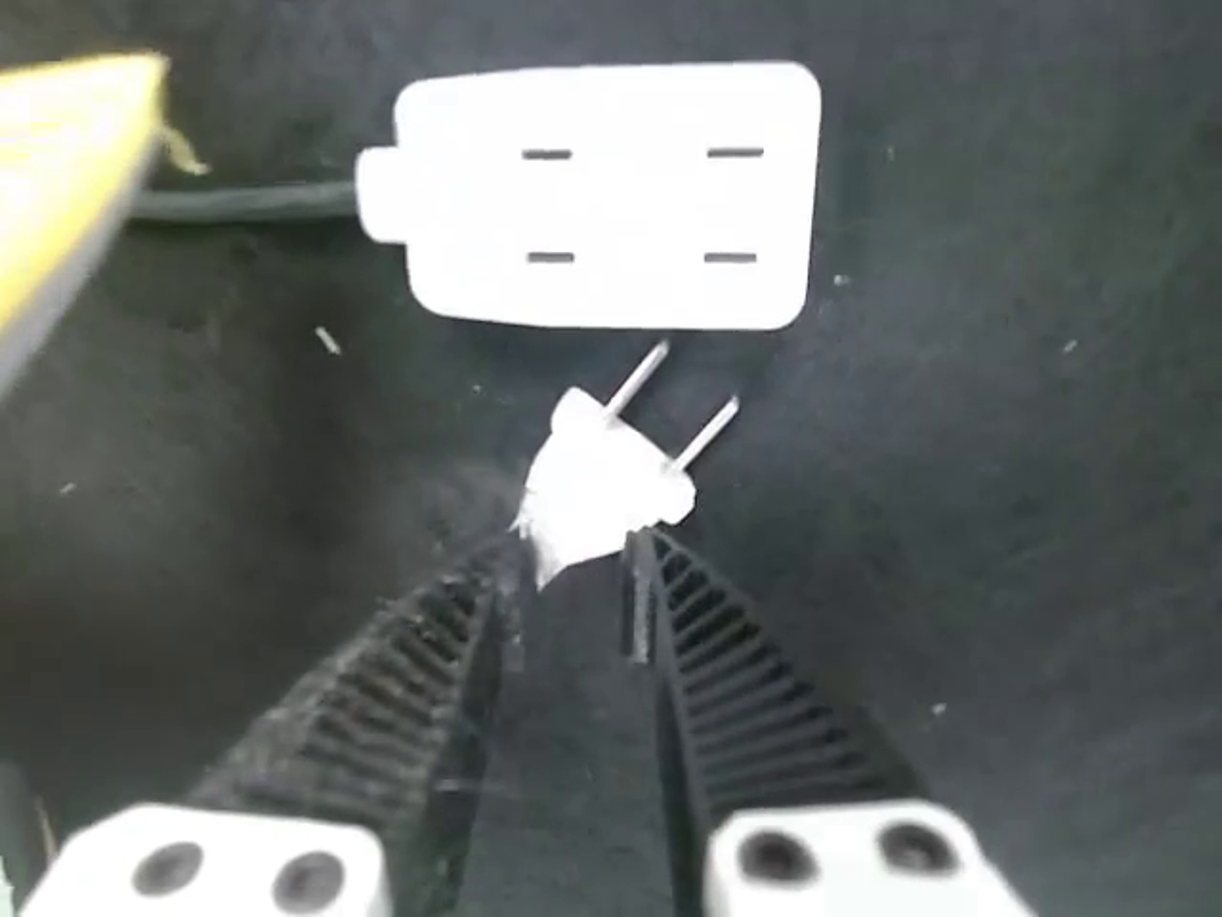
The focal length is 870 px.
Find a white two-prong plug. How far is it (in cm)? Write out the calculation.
Pixel: (606, 490)
Opposite edges: (587, 392), (653, 524)
Size in the image = √((653 - 587)² + (524 - 392)²) = 148 px
True size ≈ 2.3 cm
Depth = focal length × true size / size in the image = 870 × 2.3 / 148 = 13.5 cm
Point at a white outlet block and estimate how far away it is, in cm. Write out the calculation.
Pixel: (611, 190)
Opposite edges: (356, 195), (814, 195)
Size in the image = 814 - 356 = 458 px
True size ≈ 5.7 cm
Depth = focal length × true size / size in the image = 870 × 5.7 / 458 = 10.8 cm
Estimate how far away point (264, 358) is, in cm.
13.2
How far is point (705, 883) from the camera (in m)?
0.07
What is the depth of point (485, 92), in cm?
10.3
